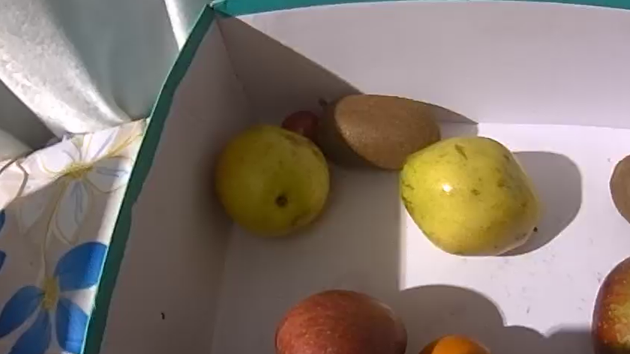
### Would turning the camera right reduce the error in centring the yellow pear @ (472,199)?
yes

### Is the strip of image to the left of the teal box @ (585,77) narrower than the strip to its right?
no

